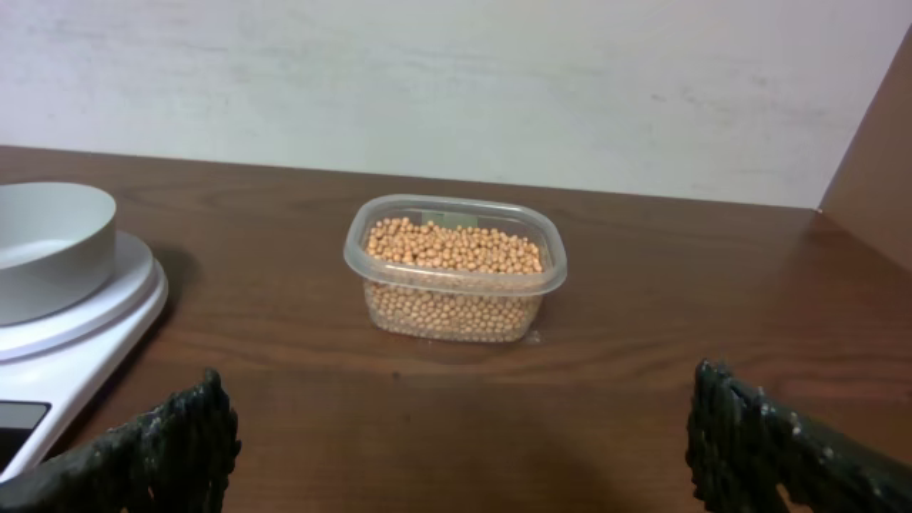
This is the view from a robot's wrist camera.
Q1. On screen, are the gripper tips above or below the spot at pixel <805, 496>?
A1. above

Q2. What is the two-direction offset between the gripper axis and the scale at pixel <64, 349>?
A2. left: 24.1 cm, down: 10.1 cm

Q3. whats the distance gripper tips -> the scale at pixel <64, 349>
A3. 30.7 cm

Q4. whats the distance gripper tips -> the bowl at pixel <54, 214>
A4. 38.1 cm

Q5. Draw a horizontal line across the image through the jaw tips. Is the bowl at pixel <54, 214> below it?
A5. no

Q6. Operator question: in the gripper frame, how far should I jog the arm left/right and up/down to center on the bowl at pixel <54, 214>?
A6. left: 29.1 cm, down: 4.1 cm

